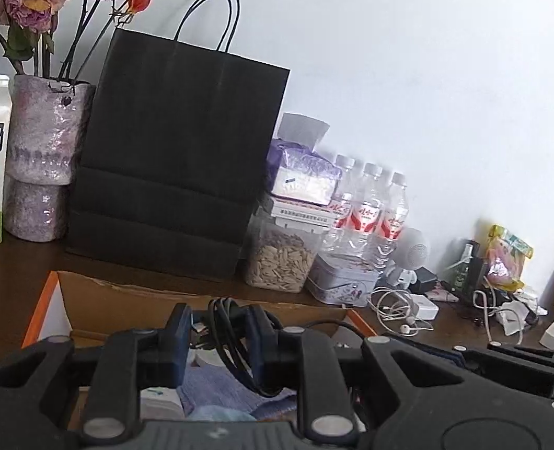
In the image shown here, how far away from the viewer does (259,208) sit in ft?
1.830

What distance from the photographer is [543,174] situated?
0.866 meters

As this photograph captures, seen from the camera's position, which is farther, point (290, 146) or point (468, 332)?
point (468, 332)

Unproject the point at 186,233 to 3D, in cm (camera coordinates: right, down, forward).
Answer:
(-12.8, 1.2, 54.4)

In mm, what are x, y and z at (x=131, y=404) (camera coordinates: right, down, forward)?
(-26, 33, 63)

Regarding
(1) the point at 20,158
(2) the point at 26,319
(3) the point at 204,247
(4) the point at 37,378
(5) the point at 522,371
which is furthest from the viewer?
(3) the point at 204,247

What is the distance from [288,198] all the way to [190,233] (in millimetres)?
148

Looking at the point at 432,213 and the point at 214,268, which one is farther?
the point at 432,213

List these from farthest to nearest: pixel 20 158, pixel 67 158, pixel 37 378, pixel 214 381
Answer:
pixel 67 158 → pixel 20 158 → pixel 214 381 → pixel 37 378

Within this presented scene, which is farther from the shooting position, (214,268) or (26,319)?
(214,268)

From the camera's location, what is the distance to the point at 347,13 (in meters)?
0.609

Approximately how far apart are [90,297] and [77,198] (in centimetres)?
21.4

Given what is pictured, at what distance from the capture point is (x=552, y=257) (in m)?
0.985

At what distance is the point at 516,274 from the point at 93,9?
1050 millimetres

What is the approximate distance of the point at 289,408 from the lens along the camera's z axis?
0.810 ft

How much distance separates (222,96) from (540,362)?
1.546 ft

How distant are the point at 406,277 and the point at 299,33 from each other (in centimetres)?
50.2

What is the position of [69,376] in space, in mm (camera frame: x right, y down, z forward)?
(-48, 37, 79)

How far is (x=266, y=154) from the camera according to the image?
53.2cm

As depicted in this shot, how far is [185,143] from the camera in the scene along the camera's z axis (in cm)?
51.0

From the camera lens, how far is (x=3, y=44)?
37.3cm

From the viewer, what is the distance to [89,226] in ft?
1.659

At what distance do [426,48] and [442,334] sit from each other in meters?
0.529
